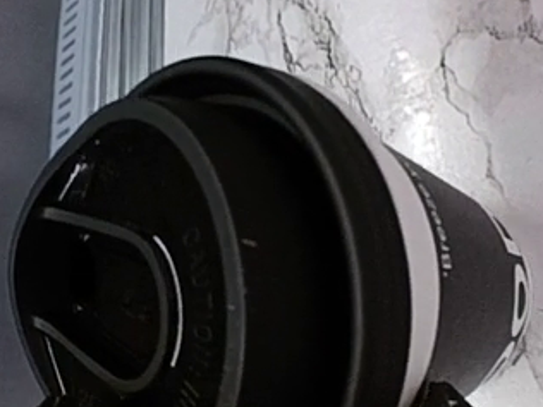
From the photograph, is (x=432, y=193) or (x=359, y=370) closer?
(x=359, y=370)

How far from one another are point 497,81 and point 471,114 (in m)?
0.01

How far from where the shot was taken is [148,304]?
10.8 centimetres

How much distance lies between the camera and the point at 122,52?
13.53 inches

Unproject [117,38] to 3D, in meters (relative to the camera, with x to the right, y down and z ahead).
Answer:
(-0.096, -0.102, 0.350)

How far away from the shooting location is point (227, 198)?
83 mm

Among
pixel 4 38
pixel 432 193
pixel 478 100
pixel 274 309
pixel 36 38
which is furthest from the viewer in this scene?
pixel 4 38

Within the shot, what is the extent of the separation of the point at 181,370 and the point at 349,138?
46 millimetres

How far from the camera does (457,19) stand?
19.7cm

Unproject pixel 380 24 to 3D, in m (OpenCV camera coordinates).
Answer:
(0.043, -0.068, 0.219)

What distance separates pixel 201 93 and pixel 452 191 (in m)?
0.07

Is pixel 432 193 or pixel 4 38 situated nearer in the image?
pixel 432 193

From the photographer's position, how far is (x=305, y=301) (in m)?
0.09

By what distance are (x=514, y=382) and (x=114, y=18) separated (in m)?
0.31

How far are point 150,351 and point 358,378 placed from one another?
40 millimetres

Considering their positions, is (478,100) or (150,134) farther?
(478,100)

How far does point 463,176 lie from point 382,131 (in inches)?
1.46

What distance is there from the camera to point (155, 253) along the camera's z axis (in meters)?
0.10

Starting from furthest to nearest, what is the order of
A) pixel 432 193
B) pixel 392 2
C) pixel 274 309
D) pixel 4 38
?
pixel 4 38
pixel 392 2
pixel 432 193
pixel 274 309

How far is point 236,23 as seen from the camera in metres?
0.27

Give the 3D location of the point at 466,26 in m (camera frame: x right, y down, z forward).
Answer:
(0.069, -0.061, 0.194)

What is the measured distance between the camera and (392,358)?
0.283ft

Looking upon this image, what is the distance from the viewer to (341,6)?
23.3 centimetres
